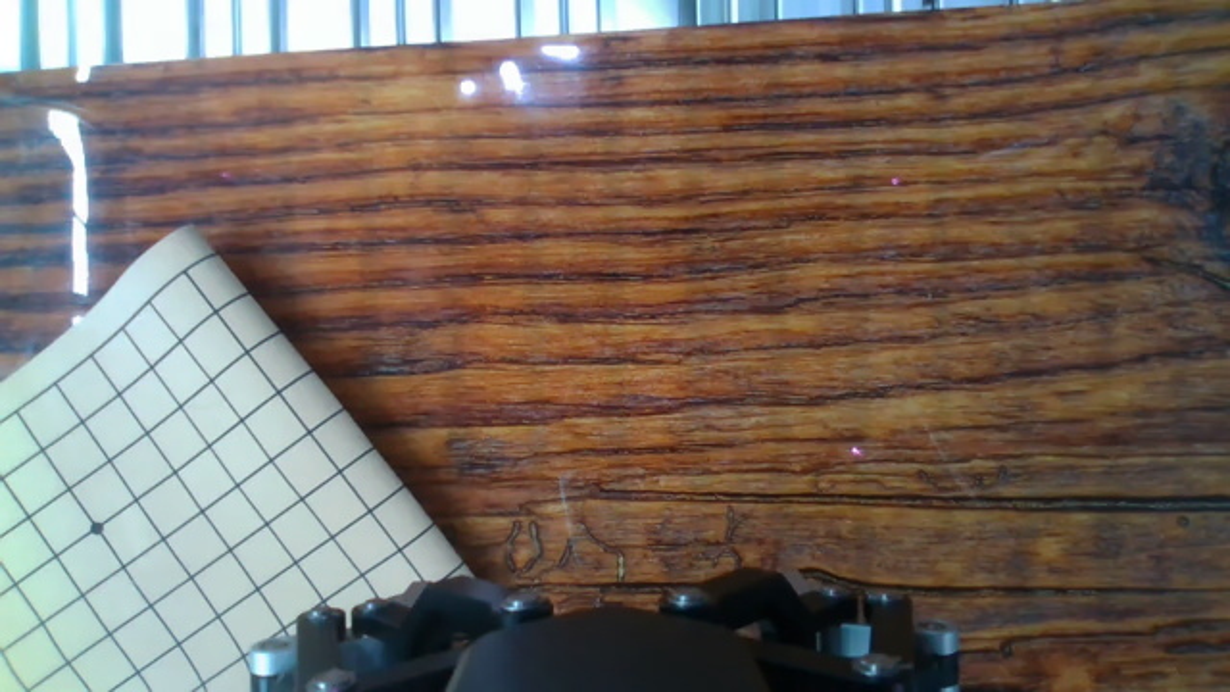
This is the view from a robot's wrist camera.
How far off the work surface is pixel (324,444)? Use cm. Its height is 1.8 cm.
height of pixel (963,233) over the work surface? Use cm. It's 0.0 cm up.
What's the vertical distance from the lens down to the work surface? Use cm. It's 42.5 cm up.
